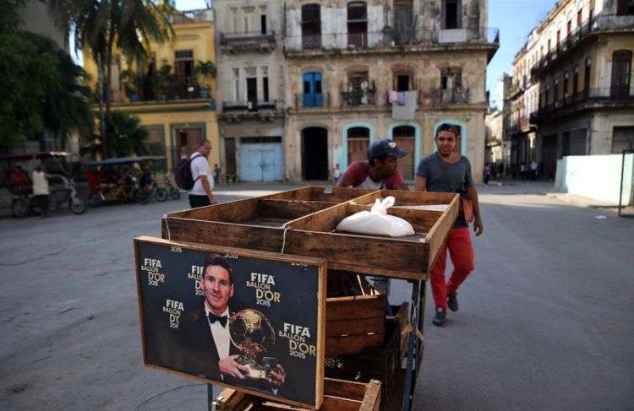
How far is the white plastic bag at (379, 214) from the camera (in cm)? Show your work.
Edge pixels: (336, 226), (414, 234)
Real size ≈ 38.1 cm
Size in pixels = √((414 − 336)² + (234 − 226)²) = 78 px
Focal length ≈ 420 px
Depth = focal length × real size ÷ size in pixels = 420 × 38.1 ÷ 78 = 205.2 cm
